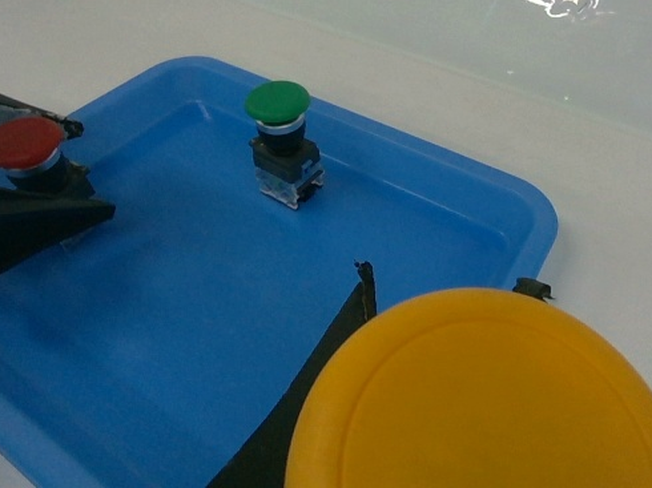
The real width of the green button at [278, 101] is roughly 37 mm.
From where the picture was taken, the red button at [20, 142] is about 280 mm away.
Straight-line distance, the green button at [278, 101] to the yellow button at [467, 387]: 263 mm.
